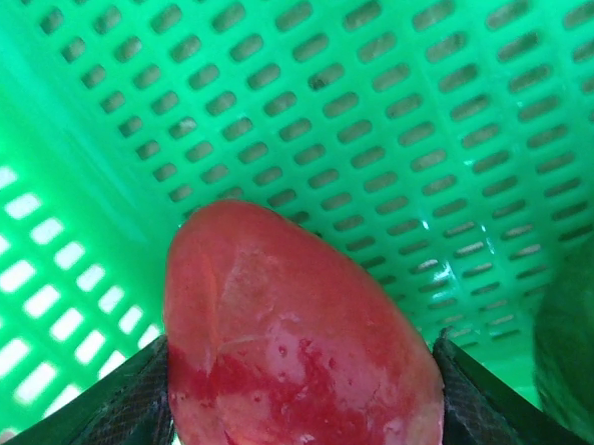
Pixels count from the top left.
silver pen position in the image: can't see any silver pen
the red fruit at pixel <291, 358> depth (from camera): 75 mm
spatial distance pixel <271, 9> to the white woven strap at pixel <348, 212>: not in view
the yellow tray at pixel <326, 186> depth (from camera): not in frame
